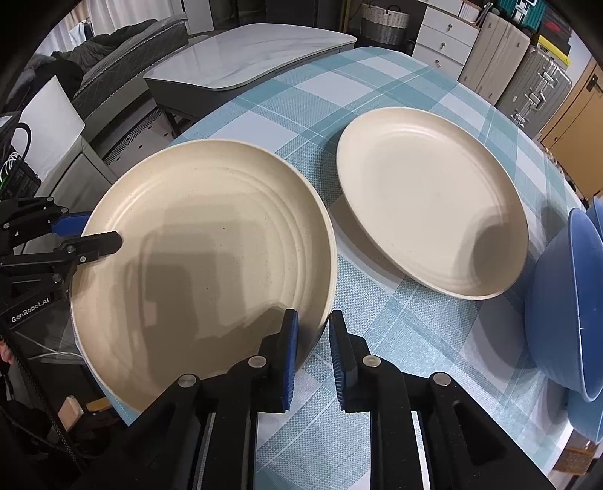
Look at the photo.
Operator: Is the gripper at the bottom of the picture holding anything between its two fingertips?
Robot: No, the gap between its fingertips looks empty.
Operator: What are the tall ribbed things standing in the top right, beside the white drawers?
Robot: They are upright hard-shell suitcases.
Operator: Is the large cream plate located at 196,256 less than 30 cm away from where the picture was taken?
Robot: Yes
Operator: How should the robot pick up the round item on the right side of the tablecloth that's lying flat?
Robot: Grip it by the rim and keep it level.
